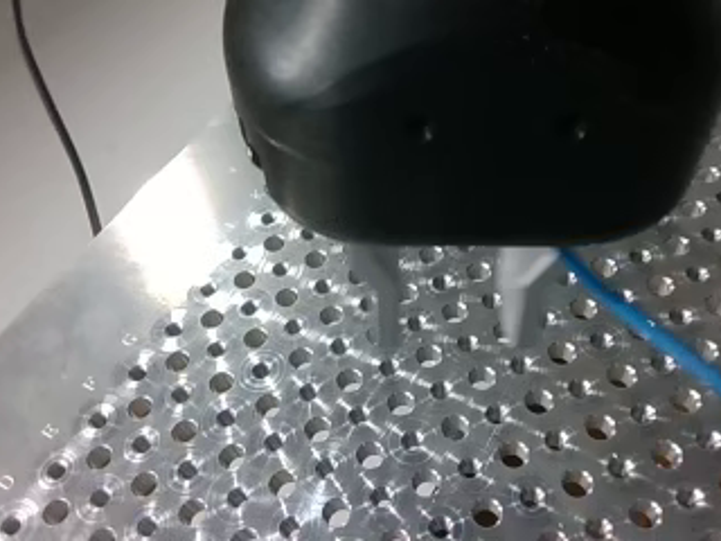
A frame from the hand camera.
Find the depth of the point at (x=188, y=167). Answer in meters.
I'd say 0.310 metres.

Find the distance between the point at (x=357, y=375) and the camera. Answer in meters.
Approximately 0.232 metres.

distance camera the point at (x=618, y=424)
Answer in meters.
Looks like 0.208 metres.

